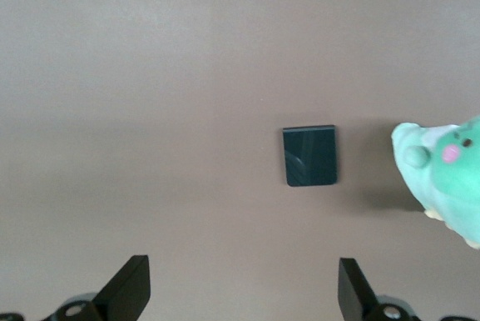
Operator: Estimate the left/right move needed to align the gripper with the green dinosaur plush. (Unit: inches) A rough figure will do. Positive means right.
Robot: 7
Operator: From where this photo was taken, how far away is the green dinosaur plush (inches)? A rough figure will do.
Robot: 11
